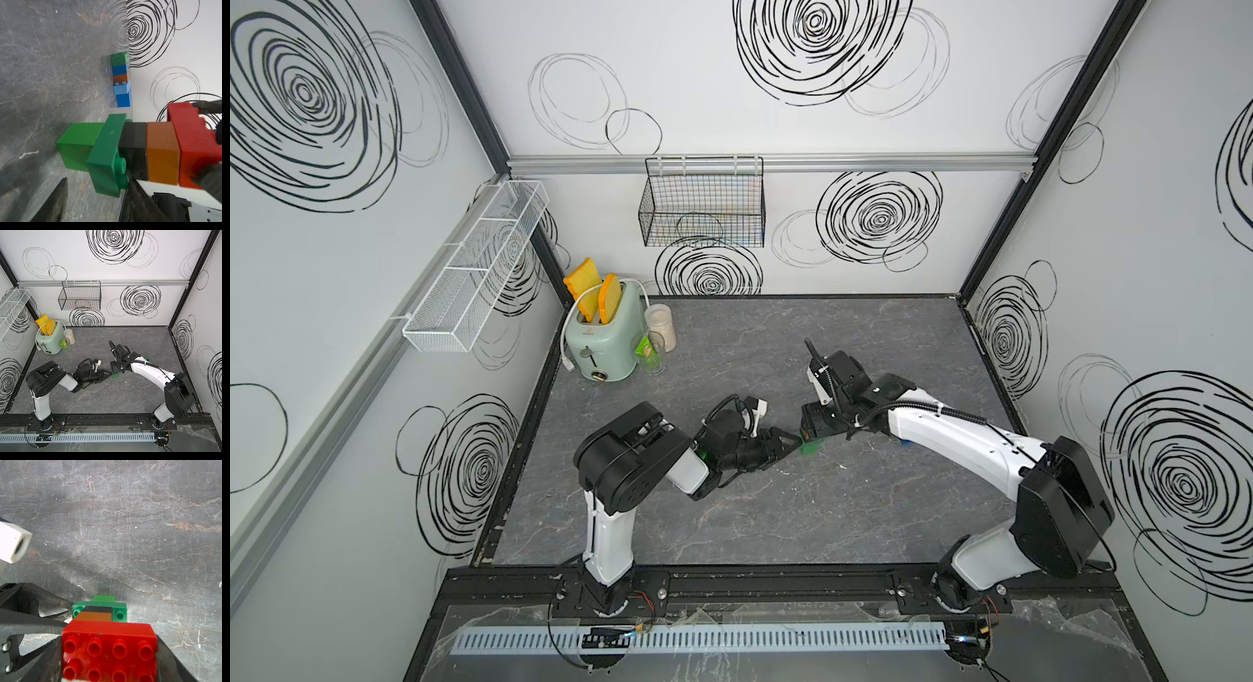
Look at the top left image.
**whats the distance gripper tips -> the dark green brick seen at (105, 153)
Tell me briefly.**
2.5 centimeters, roughly.

